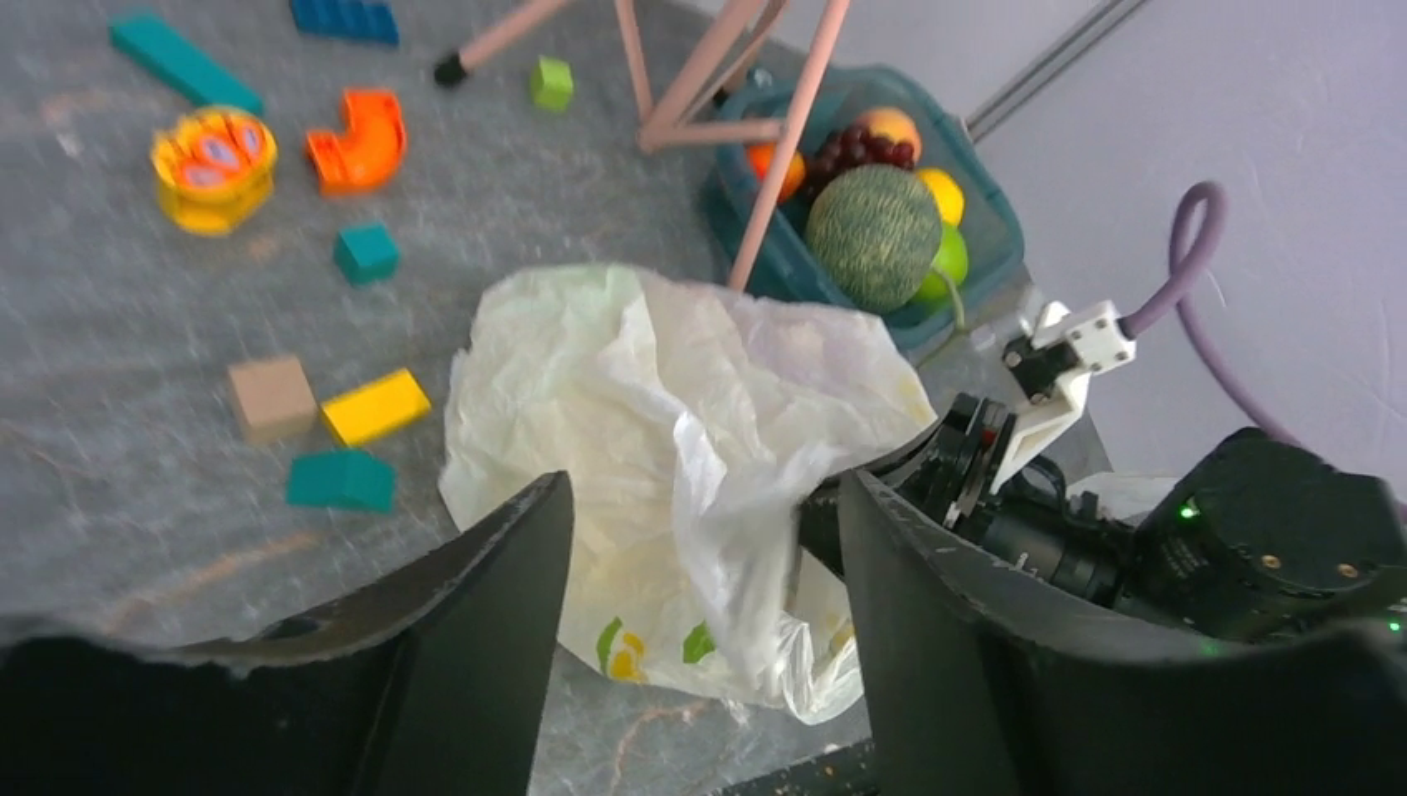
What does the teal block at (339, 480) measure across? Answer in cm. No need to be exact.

3 cm

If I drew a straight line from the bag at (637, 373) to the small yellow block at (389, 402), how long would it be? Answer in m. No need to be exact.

0.15 m

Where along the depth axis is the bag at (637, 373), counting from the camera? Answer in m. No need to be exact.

0.35 m

